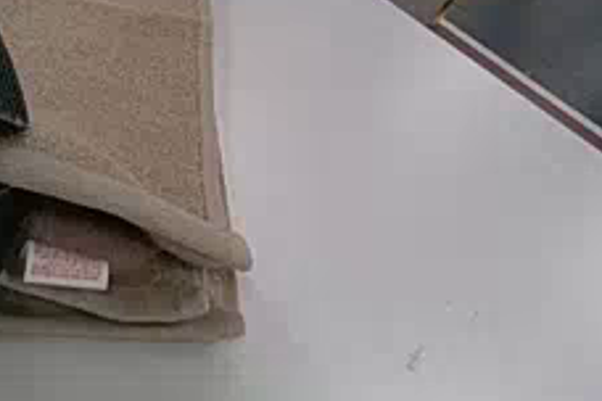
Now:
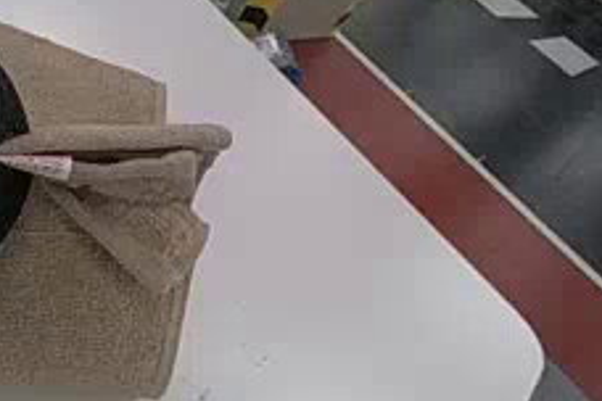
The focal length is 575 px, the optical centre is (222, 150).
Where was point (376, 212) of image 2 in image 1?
[563, 160]
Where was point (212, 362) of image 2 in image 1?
[417, 319]
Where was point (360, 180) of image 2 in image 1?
[536, 127]
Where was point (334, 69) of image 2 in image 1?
hidden
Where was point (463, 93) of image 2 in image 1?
[592, 70]
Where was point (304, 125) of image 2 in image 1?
[460, 73]
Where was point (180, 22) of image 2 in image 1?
out of view
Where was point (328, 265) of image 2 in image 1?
[524, 215]
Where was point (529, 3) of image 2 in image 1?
out of view
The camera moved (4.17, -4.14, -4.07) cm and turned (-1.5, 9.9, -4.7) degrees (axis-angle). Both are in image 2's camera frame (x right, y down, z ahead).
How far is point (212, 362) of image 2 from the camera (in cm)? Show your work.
In image 1: (417, 319)
Lens distortion: small
Without the rotation = (417, 319) rotated by (1.5, -9.9, 4.7) degrees = (297, 307)
Shift in x = 297 - 212 = 85 px
Pixels from centre = 297 - 222 = 75 px
Depth = (focal length × move right - pixels from centre × move ahead) / shift = (575 × 4.17 - 75 × (-4.07)) / 85 = (2397.75 - (-305.25)) / 85 = 2703 / 85 = 31.8 cm
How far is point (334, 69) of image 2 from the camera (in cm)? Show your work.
In image 1: hidden, so can't triangulate
Depth by eye ≈ 289.4 cm
